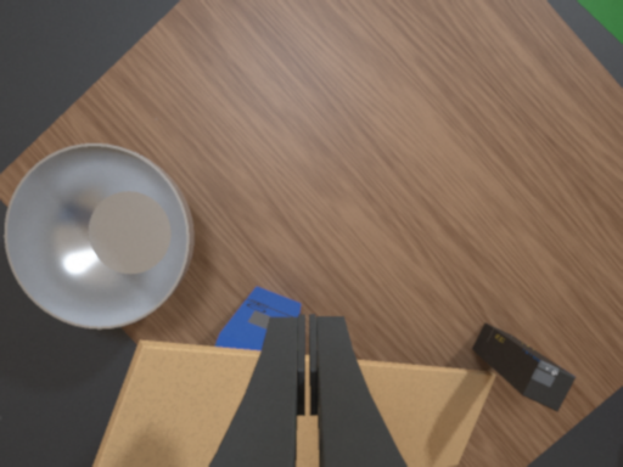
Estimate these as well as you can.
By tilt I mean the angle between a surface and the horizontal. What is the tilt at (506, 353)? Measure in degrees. 90
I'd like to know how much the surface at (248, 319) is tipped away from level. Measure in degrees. 90
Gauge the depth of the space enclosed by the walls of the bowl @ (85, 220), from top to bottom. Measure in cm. 4.1
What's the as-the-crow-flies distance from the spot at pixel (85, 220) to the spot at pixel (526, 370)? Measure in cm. 27.1
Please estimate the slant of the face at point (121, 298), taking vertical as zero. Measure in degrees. 39
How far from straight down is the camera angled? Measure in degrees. 4
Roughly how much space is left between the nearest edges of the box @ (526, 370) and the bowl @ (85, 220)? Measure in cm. 18.4
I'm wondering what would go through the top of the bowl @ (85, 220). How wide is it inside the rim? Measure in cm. 9.9
